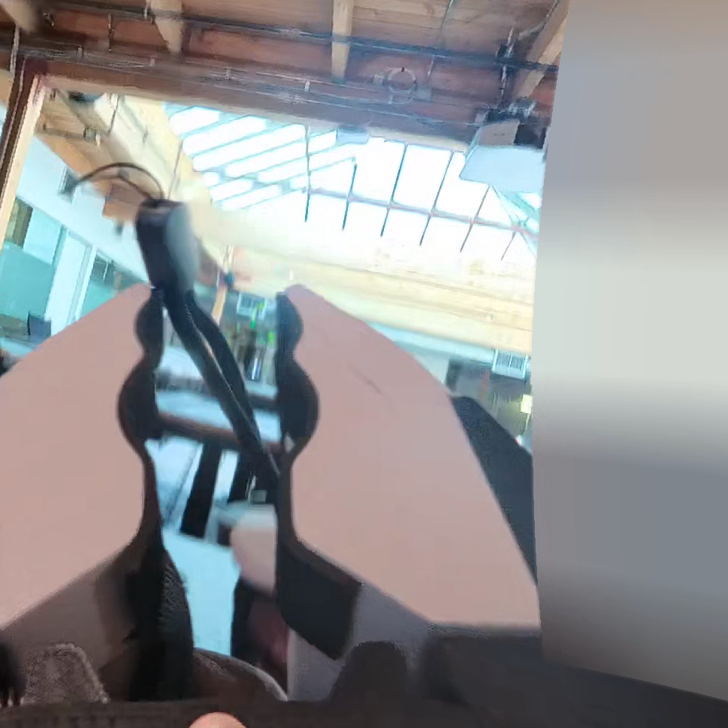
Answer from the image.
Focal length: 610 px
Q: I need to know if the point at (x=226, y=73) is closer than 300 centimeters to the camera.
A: no
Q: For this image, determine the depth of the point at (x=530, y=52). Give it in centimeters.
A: 417.4 centimeters
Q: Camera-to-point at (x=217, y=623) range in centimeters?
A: 52.8 centimeters
